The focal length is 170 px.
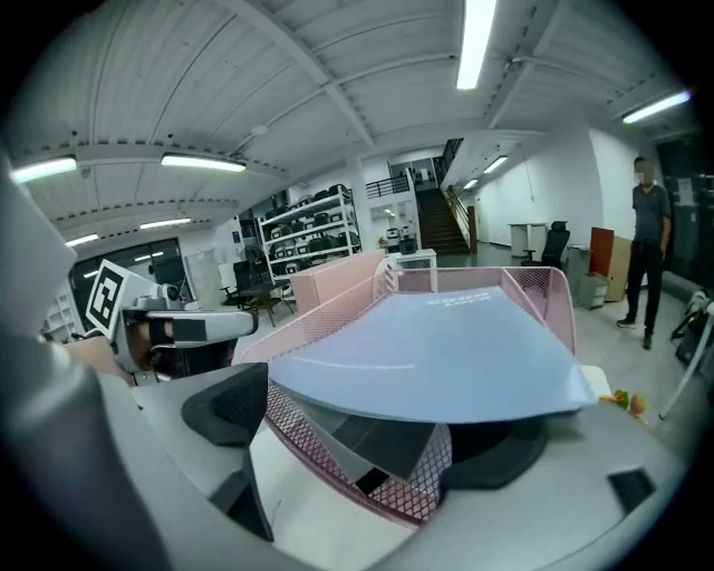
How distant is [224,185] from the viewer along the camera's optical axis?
2.796 metres

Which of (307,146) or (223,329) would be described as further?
(307,146)

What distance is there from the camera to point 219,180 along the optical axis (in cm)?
249.2

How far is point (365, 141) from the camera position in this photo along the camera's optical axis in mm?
2239

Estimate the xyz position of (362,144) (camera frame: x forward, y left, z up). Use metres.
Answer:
(2.488, -0.135, 2.459)

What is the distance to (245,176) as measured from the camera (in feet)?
9.129

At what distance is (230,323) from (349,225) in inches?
111.65

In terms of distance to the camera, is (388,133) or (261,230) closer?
(388,133)

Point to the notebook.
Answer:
[446, 336]

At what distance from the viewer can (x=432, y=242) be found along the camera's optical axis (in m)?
5.213

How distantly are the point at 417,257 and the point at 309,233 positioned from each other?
6.985 ft

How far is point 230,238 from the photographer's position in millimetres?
5334

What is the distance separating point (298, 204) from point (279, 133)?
1.319 metres

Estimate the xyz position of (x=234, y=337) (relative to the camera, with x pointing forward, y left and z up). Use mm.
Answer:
(142, 118, -54)

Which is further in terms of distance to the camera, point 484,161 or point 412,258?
point 484,161

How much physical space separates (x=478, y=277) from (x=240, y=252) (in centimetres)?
725.7

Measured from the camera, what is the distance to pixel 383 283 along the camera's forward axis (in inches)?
13.83

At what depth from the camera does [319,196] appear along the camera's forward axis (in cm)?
277.7
